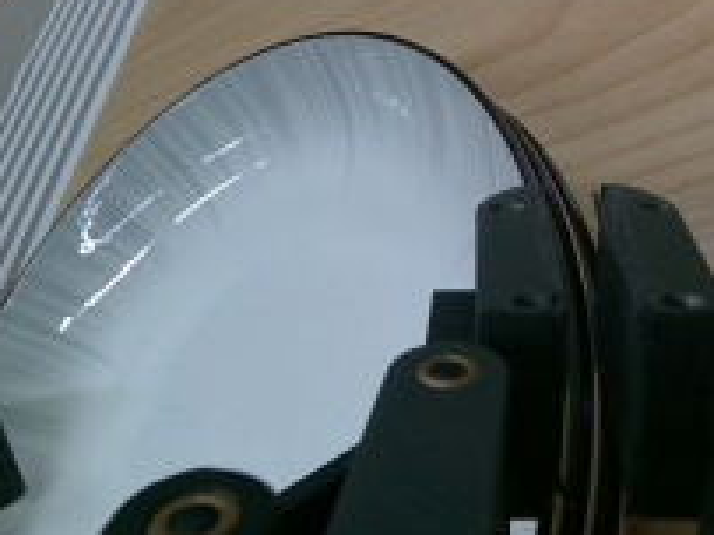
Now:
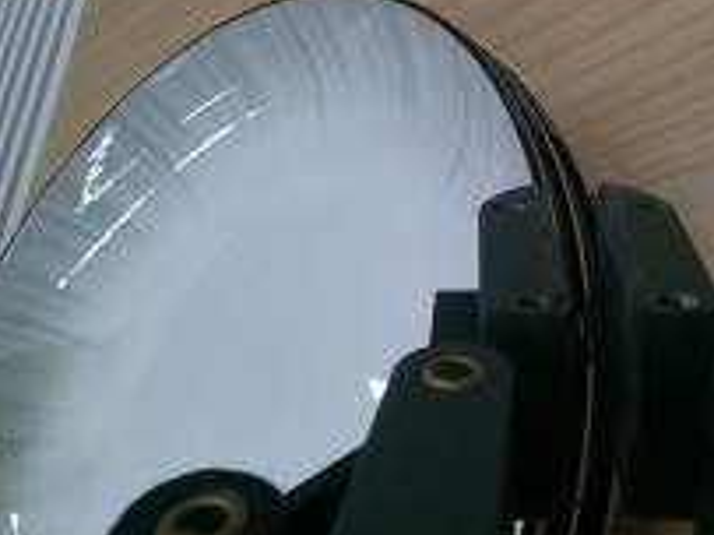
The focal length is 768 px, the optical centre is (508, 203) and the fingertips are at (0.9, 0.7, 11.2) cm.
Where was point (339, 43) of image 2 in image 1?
[371, 89]
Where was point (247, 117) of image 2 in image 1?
[279, 153]
